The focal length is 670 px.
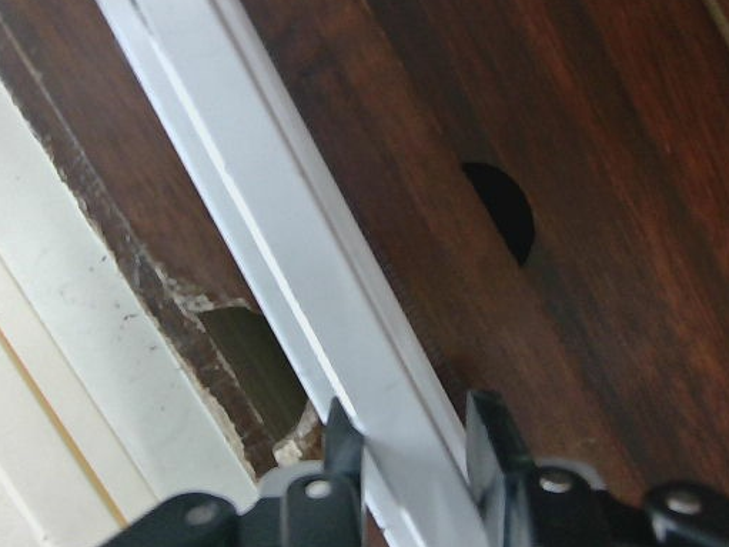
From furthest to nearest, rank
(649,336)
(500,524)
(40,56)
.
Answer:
(649,336)
(40,56)
(500,524)

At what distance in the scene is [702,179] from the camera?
0.20 meters

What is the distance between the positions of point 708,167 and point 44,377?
0.21 m

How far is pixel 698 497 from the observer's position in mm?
104

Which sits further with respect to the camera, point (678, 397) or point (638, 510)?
point (678, 397)

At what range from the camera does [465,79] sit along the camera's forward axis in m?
0.19

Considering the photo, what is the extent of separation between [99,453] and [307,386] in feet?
0.27

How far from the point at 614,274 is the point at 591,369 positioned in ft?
0.10

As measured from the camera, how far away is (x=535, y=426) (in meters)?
0.20

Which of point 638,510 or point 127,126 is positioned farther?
point 127,126

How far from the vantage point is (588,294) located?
20.0 centimetres

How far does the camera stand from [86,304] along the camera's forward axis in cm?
19.3

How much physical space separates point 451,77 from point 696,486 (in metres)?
0.13

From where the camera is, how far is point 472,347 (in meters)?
0.20

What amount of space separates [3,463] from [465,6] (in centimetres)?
18.8

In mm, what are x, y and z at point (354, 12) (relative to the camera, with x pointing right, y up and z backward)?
(-3, 75, -188)

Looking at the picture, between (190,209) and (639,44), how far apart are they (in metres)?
0.14

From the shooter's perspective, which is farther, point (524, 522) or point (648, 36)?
point (648, 36)

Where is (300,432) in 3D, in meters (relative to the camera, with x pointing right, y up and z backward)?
(-0.018, -0.045, -0.193)

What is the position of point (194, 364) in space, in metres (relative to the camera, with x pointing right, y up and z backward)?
(-0.048, -0.026, -0.190)

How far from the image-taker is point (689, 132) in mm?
199

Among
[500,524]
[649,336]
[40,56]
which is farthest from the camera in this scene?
[649,336]

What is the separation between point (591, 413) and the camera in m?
0.20
